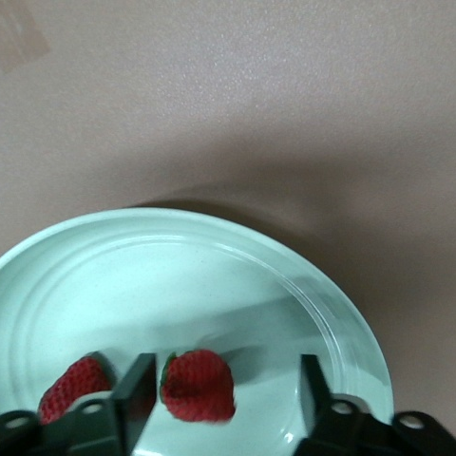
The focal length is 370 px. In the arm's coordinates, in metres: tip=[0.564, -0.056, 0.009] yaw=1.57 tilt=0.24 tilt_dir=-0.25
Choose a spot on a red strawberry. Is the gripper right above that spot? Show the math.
Red strawberry: pixel (196, 389)
Where the gripper would land: (227, 371)
Error right in the image ≈ -0.011 m
Error up in the image ≈ 0.003 m
Image right, in the arm's axes = (cos(yaw), sin(yaw)) = (cos(1.57), sin(1.57)) = (0.001, 1.000)
Image up, in the arm's axes = (-sin(yaw), cos(yaw)) = (-1.000, 0.001)
Move = error right · image right + error up · image up = -0.011 · (0.001, 1.000) + 0.003 · (-1.000, 0.001) = (-0.003, -0.011) m
Target = tip + move = (0.564, -0.056) + (-0.003, -0.011) = (0.561, -0.067) m
Distance to move = √((-0.003)² + (-0.011)²) = 0.011 m
Lined up (within 0.02 m)? 0.011 < 0.02, so yes
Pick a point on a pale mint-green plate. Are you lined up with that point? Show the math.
Pale mint-green plate: pixel (124, 282)
Where the gripper would land: (227, 371)
Error right in the image ≈ -0.047 m
Error up in the image ≈ 0.038 m
Image right, in the arm's axes = (cos(yaw), sin(yaw)) = (cos(1.57), sin(1.57)) = (0.001, 1.000)
Image up, in the arm's axes = (-sin(yaw), cos(yaw)) = (-1.000, 0.001)
Move = error right · image right + error up · image up = -0.047 · (0.001, 1.000) + 0.038 · (-1.000, 0.001) = (-0.038, -0.047) m
Target = tip + move = (0.564, -0.056) + (-0.038, -0.047) = (0.526, -0.103) m
Distance to move = √((-0.038)² + (-0.047)²) = 0.060 m
Lined up (within 0.02 m)? 0.060 ≥ 0.02, so no
